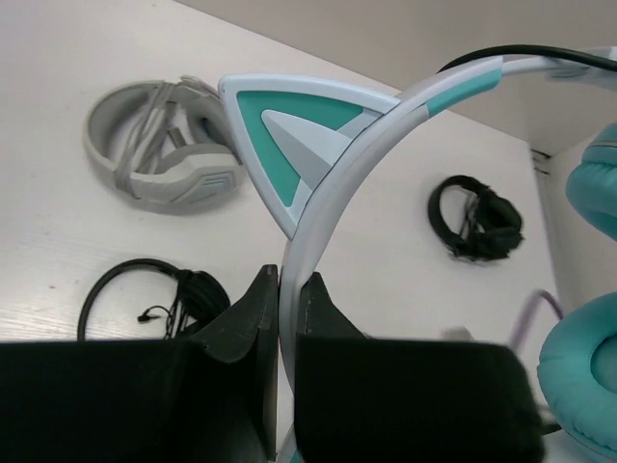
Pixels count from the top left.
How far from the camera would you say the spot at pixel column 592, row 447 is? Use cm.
Roughly 14.9 centimetres from the viewpoint.
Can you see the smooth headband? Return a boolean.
True
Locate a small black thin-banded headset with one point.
column 198, row 290
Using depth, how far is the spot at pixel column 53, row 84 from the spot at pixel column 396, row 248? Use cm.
I get 58.3 centimetres.
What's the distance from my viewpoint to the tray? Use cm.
I can't see the tray here.
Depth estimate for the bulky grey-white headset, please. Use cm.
I'd estimate 56.0 centimetres.
